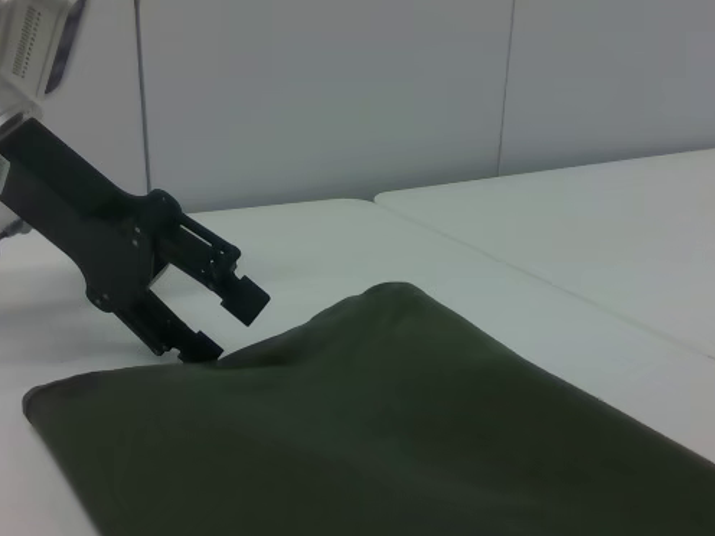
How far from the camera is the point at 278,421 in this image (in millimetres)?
403

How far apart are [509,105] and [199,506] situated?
2.280 ft

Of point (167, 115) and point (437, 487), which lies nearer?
point (437, 487)

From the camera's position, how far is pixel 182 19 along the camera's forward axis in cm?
74.5

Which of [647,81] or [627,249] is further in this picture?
[647,81]

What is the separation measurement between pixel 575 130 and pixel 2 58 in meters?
0.671

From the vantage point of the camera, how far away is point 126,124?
750 mm

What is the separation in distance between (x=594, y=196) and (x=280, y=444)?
57.2 cm

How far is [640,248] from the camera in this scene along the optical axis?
2.329ft

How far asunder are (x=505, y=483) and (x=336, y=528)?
81mm

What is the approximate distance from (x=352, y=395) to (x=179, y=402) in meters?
0.084

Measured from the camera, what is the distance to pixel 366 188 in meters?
0.893

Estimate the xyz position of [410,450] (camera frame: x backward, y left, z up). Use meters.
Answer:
(-0.390, -0.024, -0.082)

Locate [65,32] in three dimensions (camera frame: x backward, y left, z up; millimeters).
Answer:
(-508, 169, 137)

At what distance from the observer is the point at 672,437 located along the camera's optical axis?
422mm

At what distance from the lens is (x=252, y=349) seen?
488mm

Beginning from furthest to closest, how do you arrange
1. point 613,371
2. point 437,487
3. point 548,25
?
point 548,25 > point 613,371 > point 437,487

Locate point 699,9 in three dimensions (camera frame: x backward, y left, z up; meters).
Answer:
(-1.020, -0.388, 0.293)

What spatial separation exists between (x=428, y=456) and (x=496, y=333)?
0.551ft

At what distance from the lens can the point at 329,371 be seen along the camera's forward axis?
0.451 metres

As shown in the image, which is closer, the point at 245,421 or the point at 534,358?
the point at 245,421

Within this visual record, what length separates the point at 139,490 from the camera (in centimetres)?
35.1

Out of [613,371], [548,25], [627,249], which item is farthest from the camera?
[548,25]
